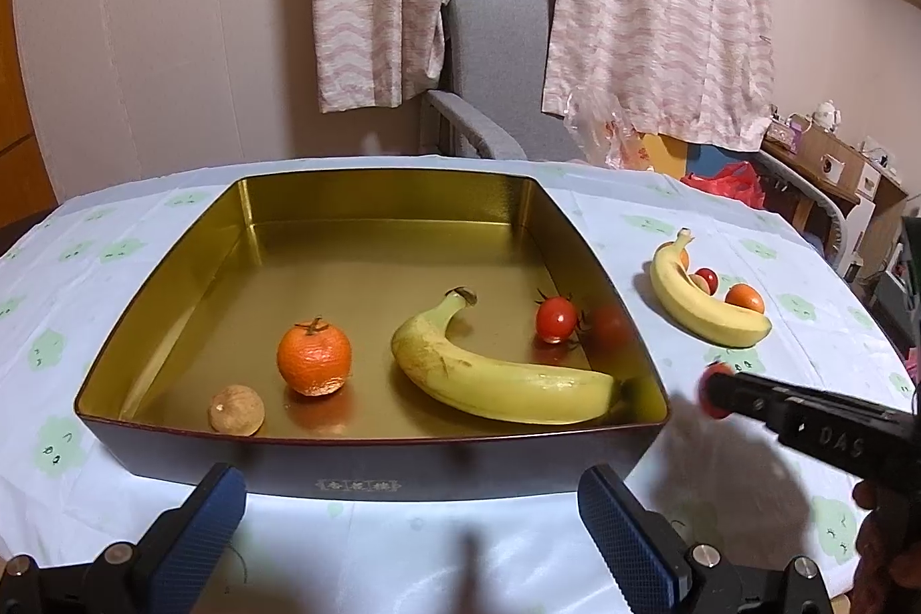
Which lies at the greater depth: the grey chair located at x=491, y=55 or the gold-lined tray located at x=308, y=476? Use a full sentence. Between the grey chair located at x=491, y=55 and the gold-lined tray located at x=308, y=476, the one lying at greater depth is the grey chair.
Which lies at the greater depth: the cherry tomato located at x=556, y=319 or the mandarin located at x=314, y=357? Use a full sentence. Between the cherry tomato located at x=556, y=319 and the mandarin located at x=314, y=357, the one lying at greater depth is the cherry tomato.
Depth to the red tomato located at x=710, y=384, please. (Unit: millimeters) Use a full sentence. Relative to the camera, the red tomato located at x=710, y=384 sits at a depth of 167 millimeters.
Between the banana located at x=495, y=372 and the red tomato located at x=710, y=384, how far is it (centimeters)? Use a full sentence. The distance separating the red tomato located at x=710, y=384 and the banana located at x=495, y=372 is roughly 11.5 centimeters.
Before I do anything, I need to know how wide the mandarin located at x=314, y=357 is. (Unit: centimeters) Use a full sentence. To fit around the mandarin located at x=314, y=357, the fingers should spread 3.9 centimeters.
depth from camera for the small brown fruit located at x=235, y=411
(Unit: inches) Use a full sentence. The z-distance from the camera to the small brown fruit located at x=235, y=411 is 7.2 inches.
